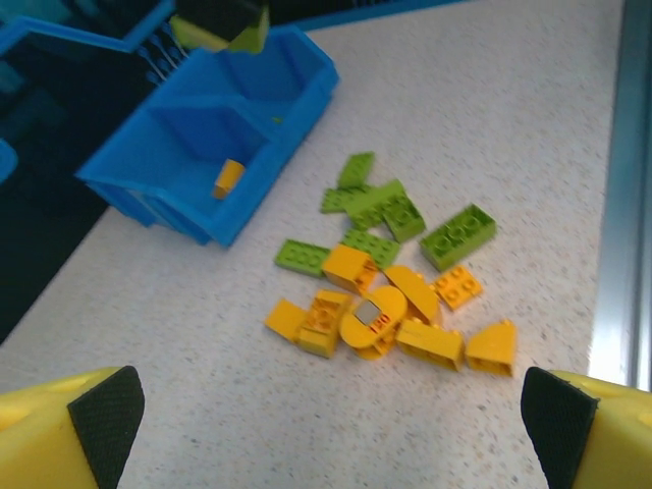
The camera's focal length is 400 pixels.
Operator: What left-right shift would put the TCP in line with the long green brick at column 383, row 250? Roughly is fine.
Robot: 5 centimetres right.
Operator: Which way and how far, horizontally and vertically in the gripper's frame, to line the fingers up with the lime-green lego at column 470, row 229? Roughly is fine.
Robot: 12 centimetres right, 8 centimetres down.
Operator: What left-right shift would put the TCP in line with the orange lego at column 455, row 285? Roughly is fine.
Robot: 11 centimetres right.
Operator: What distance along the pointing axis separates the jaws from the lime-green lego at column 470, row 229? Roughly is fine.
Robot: 26 centimetres.
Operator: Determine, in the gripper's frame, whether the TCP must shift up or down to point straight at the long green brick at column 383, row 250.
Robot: Down.
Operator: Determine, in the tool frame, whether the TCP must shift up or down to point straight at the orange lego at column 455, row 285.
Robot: Down.
